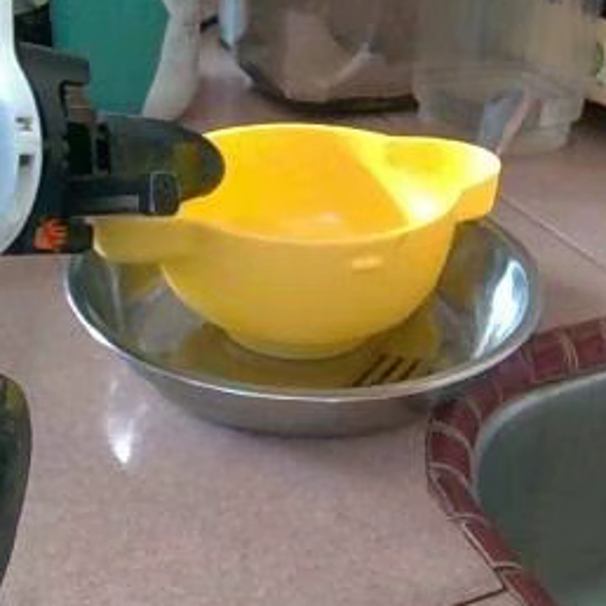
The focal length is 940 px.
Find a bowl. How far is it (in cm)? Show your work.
Pixel: (344, 243)
Opposite edges: (104, 218), (445, 258)
Size in pixels = √((445 - 104)² + (258 - 218)²) = 343 px
Actual size ≈ 11.5 cm
Depth = focal length × actual size / size in pixels = 940 × 11.5 / 343 = 31.5 cm
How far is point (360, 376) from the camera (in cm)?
32.5
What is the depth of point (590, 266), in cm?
39.4
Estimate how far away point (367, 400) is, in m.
0.27
